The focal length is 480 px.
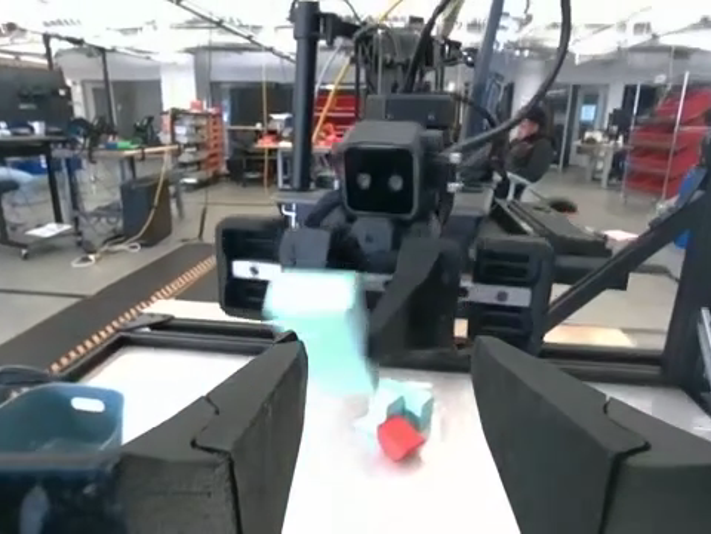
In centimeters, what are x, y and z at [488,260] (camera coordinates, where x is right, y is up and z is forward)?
(6.8, 0.3, 24.8)

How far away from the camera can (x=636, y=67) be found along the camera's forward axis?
176.15 inches

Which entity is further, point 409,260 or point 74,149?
point 74,149

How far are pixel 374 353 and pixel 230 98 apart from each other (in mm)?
5296

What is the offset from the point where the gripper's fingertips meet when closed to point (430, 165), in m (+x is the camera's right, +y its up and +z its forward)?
(0.034, 0.077, 0.162)

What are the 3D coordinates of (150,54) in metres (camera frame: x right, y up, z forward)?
(-2.042, 2.113, 4.721)

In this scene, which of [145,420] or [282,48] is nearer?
[145,420]

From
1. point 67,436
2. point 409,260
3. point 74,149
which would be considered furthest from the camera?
point 74,149

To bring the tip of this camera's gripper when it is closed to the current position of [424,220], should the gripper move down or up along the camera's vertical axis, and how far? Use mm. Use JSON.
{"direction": "up", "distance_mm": 47}

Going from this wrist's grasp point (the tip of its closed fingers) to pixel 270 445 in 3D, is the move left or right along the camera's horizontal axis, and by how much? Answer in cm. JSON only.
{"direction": "left", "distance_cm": 2.2}

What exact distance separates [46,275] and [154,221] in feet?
3.592

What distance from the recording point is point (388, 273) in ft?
0.861

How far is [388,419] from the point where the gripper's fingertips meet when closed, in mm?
393

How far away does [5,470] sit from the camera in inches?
1.35

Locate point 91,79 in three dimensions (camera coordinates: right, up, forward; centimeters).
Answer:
(-264.9, 187.5, 473.3)

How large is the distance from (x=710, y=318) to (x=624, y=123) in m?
4.844

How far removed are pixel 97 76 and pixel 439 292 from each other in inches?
218.94

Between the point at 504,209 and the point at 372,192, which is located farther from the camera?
the point at 504,209

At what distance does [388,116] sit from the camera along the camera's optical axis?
1.017 ft

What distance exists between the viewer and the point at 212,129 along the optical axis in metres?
5.000

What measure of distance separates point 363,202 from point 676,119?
207.43 inches

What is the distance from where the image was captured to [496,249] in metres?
0.245

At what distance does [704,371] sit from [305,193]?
0.762m

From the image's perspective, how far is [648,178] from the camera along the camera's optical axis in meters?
4.567

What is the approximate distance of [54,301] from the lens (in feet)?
9.845

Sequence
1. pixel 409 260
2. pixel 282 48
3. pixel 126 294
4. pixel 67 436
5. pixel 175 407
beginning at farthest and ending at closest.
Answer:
pixel 282 48, pixel 126 294, pixel 175 407, pixel 67 436, pixel 409 260

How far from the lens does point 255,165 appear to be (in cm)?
533.0
